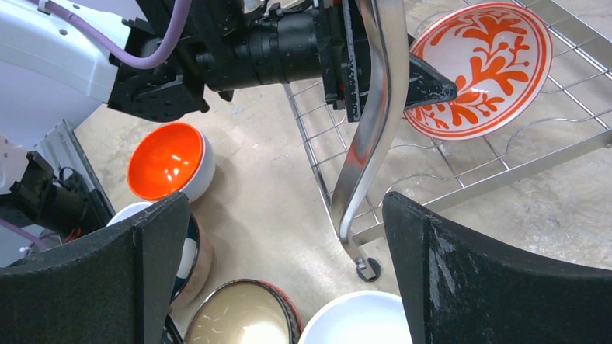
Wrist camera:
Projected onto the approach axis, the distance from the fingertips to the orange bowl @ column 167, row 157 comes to 8.6 inches.
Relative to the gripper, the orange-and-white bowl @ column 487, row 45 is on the right.
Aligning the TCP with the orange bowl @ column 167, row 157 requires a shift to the left.
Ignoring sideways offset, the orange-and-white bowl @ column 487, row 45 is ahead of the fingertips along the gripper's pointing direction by 6.5 inches.
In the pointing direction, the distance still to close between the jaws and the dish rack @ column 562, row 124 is 6.3 inches.
